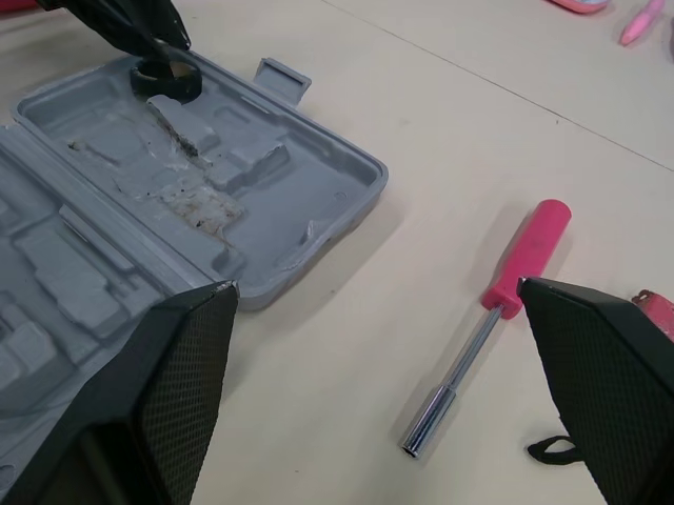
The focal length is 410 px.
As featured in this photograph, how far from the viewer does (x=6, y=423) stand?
0.501 feet

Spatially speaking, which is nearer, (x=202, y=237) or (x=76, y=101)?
(x=202, y=237)

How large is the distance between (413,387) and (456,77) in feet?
0.938

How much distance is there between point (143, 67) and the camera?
27.1 centimetres

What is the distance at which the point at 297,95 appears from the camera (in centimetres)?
26.4

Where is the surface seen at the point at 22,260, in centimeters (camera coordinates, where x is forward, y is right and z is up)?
(19.4, -15.2, -0.4)

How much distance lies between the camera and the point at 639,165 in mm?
321

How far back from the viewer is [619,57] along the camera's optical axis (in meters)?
0.426

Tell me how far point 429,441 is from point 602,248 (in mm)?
173

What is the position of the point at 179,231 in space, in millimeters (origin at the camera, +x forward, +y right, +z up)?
(205, -81, 10)

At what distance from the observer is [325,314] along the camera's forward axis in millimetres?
207

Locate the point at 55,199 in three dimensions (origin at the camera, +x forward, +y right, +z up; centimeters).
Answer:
(21.5, -15.1, 2.8)

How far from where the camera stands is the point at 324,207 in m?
0.239

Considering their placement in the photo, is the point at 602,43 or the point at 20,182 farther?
the point at 602,43

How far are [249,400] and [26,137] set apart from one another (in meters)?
0.195

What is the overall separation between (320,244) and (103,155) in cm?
14.8

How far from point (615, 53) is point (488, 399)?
1.392 ft

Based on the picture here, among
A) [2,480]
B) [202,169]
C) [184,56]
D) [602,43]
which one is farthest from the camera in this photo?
[602,43]

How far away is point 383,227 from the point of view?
24.5 centimetres

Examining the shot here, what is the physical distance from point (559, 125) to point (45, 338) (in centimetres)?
37.3

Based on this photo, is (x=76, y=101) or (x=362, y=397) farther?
(x=76, y=101)

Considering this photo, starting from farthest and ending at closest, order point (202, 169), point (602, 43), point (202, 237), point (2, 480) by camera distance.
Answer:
point (602, 43) > point (202, 169) > point (202, 237) > point (2, 480)

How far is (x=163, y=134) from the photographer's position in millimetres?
260
